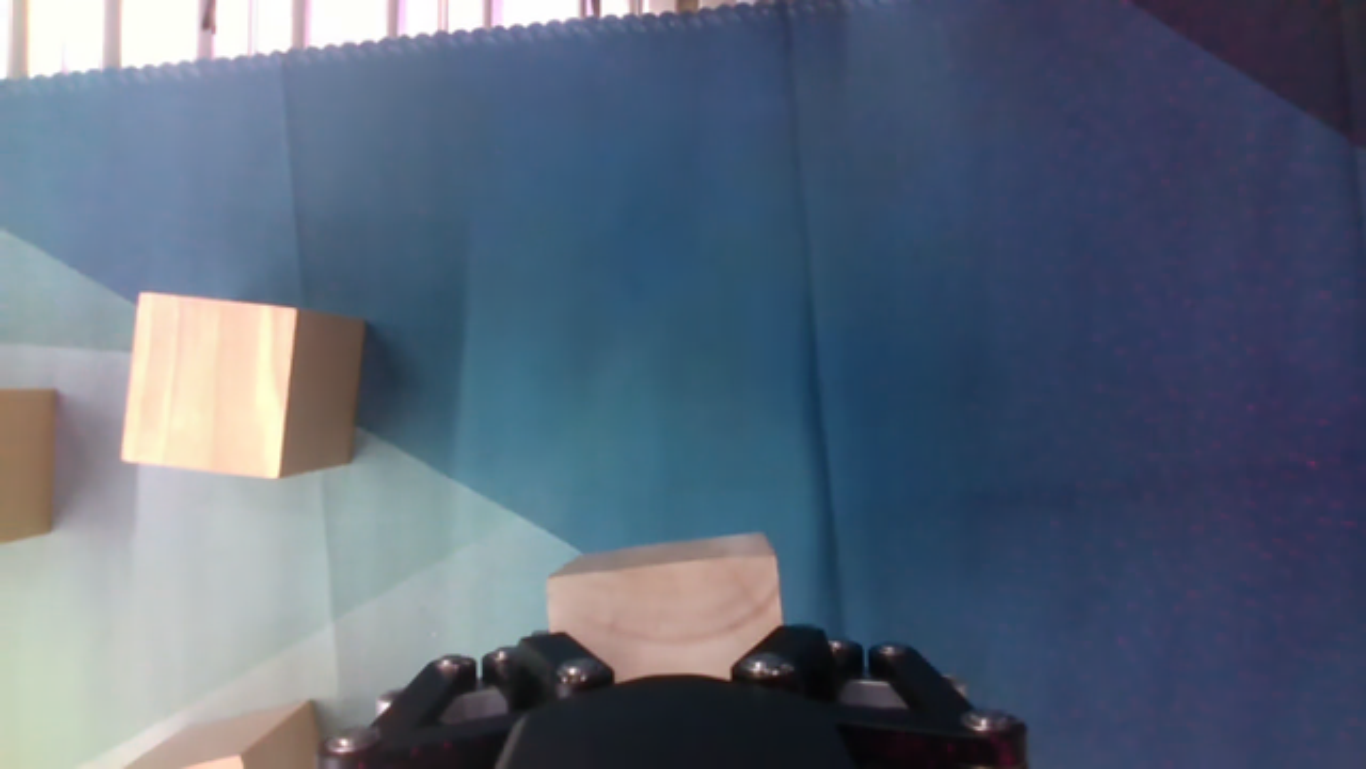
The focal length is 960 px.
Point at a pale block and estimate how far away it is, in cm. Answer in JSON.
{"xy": [26, 404], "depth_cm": 38.4}
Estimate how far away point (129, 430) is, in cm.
34.1
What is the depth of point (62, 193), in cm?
40.0
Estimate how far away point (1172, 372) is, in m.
0.385
